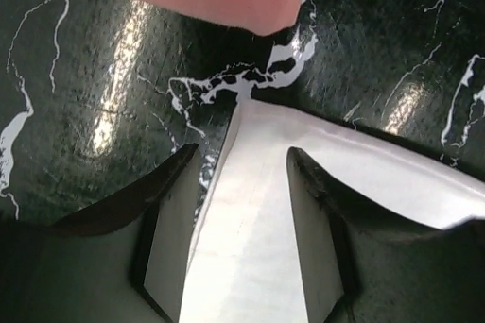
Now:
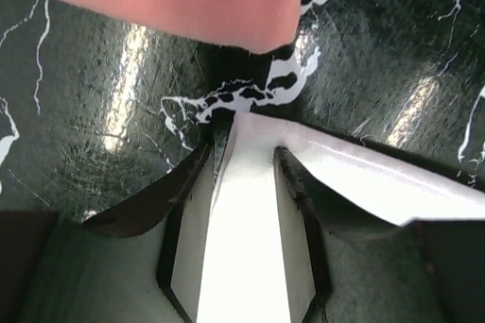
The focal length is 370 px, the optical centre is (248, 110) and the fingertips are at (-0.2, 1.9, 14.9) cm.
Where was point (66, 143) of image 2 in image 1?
[78, 120]
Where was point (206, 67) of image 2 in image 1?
[212, 50]
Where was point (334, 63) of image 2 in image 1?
[329, 50]
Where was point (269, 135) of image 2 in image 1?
[270, 120]
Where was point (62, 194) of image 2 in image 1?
[71, 170]
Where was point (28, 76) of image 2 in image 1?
[46, 55]
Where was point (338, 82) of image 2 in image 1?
[333, 68]
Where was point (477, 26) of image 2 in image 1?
[459, 19]
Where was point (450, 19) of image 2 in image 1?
[435, 11]
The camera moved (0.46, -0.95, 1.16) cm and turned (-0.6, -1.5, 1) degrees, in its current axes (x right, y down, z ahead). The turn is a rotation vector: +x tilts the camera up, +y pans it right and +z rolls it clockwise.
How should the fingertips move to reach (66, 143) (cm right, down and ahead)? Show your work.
In image 1: (78, 120)
Lens distortion: small
With the camera's turn undone = (78, 120) rotated by (0.6, 1.5, -1) degrees = (90, 119)
Disparity in x = 90 - 66 = 24 px
Pixels from centre = 90 - 248 = -158 px
Depth = (focal length * move right - pixels from centre * move ahead) / disparity = (370 * 0.46 - (-158) * 1.16) / 24 = (170.2 - (-183.28)) / 24 = 353.48 / 24 = 14.7 cm
Right of the camera = (x - centre x) * depth / focal length = (66 - 248) * 14.7 / 370 = -7.2 cm
Down from the camera = (y - centre y) * depth / focal length = (143 - 110) * 14.7 / 370 = 1.3 cm
Offset = (right, down, depth) - fingertips = (-7.2, 1.3, 14.7) - (-0.2, 1.9, 14.9) = (-7.0, -0.6, -0.2) cm
Would the fingertips close on that exact spot? no
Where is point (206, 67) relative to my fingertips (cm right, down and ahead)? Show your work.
In image 1: (212, 50)
Lens distortion: small
With the camera's turn undone = (212, 50) rotated by (0.6, 1.5, -1) degrees = (221, 47)
Disparity in y = 47 - 67 = -20 px
Pixels from centre = 47 - 110 = -63 px
Depth = (focal length * move down - pixels from centre * move ahead) / disparity = (370 * (-0.95) - (-63) * 1.16) / (-20) = (-351.5 - (-73.08)) / (-20) = -278.42 / (-20) = 13.9 cm
Right of the camera = (x - centre x) * depth / focal length = (206 - 248) * 13.9 / 370 = -1.6 cm
Down from the camera = (y - centre y) * depth / focal length = (67 - 110) * 13.9 / 370 = -1.6 cm
Offset = (right, down, depth) - fingertips = (-1.6, -1.6, 13.9) - (-0.2, 1.9, 14.9) = (-1.4, -3.5, -1.0) cm
Would the fingertips close on that exact spot? no
